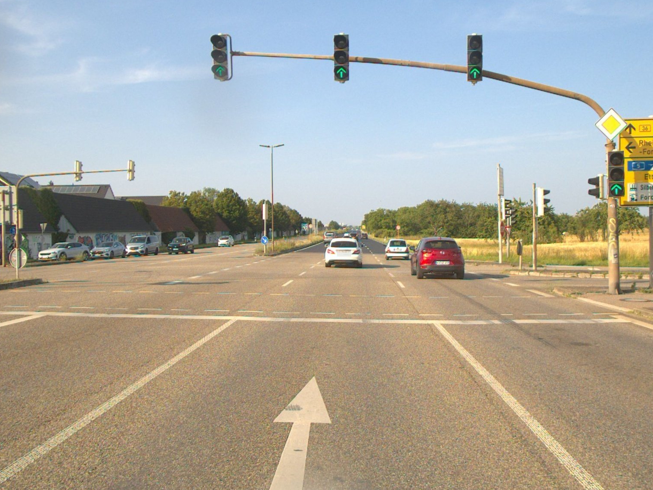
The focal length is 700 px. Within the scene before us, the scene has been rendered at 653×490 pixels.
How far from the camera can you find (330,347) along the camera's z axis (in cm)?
1021

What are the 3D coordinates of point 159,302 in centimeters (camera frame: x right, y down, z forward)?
(-395, 130, 1653)

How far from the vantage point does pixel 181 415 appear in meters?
6.23

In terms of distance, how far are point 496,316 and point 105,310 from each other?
8.09 m

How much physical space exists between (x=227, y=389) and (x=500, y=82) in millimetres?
13294

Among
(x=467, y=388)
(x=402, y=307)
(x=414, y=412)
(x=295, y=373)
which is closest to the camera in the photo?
(x=414, y=412)

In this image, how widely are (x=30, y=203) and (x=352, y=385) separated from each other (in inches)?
2693

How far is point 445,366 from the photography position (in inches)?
341

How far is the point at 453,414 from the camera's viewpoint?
6265 mm

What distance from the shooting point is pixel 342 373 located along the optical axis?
27.1 feet

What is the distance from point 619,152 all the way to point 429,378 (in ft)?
41.8

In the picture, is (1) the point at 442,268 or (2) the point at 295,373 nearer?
(2) the point at 295,373

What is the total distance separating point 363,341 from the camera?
424 inches

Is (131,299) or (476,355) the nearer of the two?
(476,355)

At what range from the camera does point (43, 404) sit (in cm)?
642

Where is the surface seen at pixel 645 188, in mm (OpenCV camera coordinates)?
(8543, -1440, 18474)

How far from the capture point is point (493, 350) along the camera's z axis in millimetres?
9983

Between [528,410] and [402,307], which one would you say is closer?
[528,410]

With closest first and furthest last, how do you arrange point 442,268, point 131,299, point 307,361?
point 307,361 → point 131,299 → point 442,268

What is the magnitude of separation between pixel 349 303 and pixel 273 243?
40896 mm

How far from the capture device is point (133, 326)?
40.0ft

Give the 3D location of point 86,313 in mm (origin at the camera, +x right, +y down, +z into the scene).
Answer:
(-4816, 1308, 14068)

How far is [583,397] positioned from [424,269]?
17992mm
